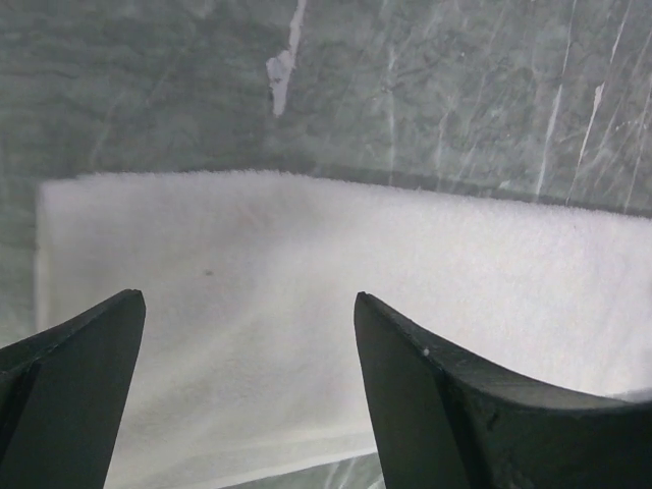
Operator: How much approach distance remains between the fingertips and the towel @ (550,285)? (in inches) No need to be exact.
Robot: roughly 4 inches
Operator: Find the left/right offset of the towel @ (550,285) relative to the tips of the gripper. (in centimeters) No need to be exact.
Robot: 21 centimeters right
